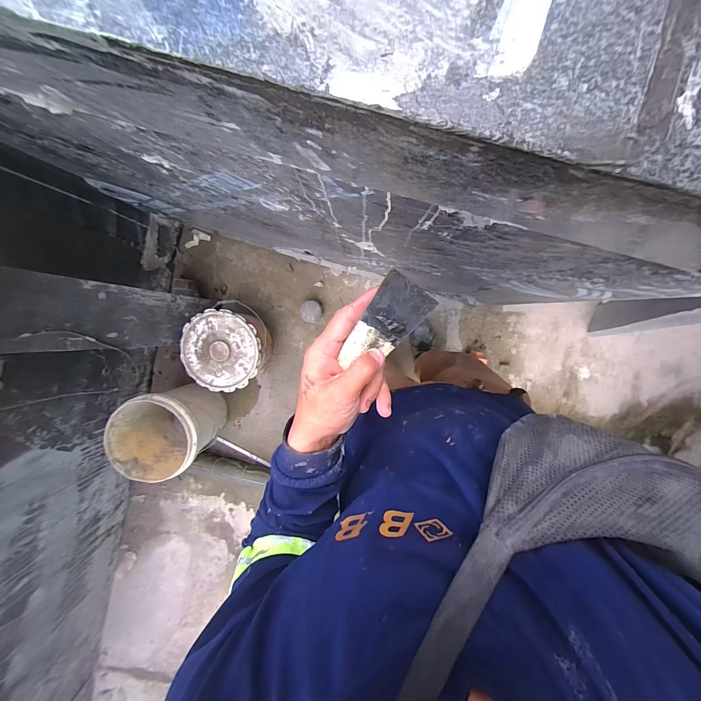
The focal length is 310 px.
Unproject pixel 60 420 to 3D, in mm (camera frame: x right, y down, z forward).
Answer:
(-989, 240, 1059)

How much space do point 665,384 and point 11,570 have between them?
2540mm

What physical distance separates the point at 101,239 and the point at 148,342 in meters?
0.349

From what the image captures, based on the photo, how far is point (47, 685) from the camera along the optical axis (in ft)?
4.266

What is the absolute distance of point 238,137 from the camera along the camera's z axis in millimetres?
273

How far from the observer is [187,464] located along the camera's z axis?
1.117m

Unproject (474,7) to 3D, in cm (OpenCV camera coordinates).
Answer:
(6.5, -17.8, 16.1)

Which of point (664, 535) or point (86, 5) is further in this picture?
point (664, 535)

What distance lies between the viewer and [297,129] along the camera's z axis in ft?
0.732

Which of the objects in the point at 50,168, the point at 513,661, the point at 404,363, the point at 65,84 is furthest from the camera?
the point at 404,363

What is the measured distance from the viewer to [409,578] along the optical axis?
20.2 cm

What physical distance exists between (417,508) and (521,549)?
81mm

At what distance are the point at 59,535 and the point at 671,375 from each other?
2540 millimetres

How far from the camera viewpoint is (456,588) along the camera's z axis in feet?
0.612

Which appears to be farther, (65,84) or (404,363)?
(404,363)

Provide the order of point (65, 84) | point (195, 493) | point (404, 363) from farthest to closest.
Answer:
point (195, 493), point (404, 363), point (65, 84)

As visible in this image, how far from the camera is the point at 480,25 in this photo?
162 mm

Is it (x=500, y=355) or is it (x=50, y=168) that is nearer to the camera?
(x=50, y=168)

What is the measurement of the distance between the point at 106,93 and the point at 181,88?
0.340ft

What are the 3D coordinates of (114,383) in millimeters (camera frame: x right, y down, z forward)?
(-920, 129, 1212)

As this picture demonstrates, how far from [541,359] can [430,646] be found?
4.557 feet

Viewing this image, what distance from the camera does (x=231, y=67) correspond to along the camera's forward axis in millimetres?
169

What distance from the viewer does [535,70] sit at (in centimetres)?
16.4
